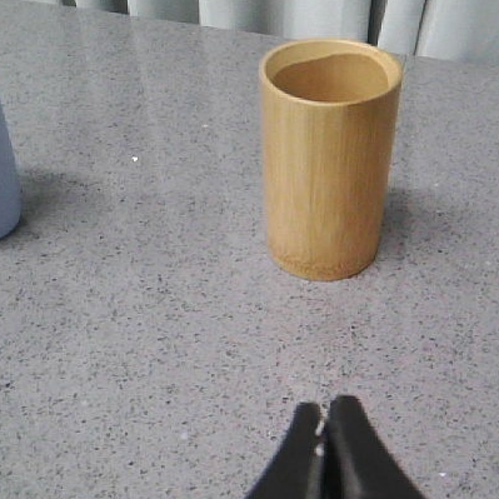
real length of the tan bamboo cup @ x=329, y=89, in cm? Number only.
14.7
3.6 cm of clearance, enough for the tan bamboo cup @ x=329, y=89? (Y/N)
N
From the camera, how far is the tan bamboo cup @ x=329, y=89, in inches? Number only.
15.2
